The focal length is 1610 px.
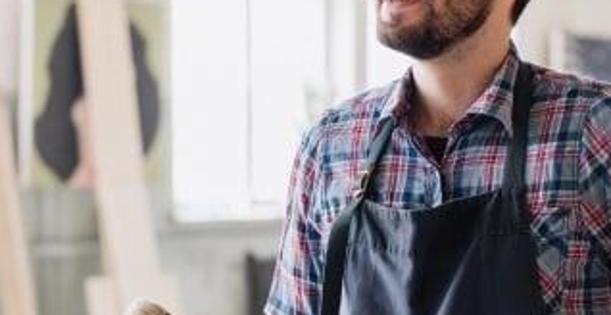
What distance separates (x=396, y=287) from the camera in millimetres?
2045

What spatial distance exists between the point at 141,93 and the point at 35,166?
0.85m

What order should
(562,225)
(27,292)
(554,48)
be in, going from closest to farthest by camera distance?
(562,225) → (27,292) → (554,48)

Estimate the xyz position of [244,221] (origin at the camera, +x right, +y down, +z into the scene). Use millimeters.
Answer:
(-355, 377, 9429)

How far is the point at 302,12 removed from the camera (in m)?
10.2

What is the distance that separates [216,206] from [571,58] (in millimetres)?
3218

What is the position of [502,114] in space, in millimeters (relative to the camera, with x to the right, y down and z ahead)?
(246, -54, 2019)

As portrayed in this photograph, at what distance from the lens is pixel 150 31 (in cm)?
871

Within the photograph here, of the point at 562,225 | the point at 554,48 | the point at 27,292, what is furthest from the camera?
the point at 554,48

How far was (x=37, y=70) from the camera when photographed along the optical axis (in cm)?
808

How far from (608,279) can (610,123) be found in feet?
0.63

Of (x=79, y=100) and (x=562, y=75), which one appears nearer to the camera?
(x=562, y=75)

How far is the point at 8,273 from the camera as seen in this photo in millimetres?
7885

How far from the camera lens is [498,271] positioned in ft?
6.47

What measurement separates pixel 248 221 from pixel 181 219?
0.48 metres

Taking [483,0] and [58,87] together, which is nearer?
[483,0]

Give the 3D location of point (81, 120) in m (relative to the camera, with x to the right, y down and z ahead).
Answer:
(-1.16, -0.19, 8.33)

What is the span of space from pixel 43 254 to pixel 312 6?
2.76m

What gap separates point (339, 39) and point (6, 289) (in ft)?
10.4

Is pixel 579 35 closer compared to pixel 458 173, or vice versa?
pixel 458 173

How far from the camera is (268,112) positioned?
10010 millimetres

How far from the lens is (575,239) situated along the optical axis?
6.45 ft

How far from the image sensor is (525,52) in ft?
37.1
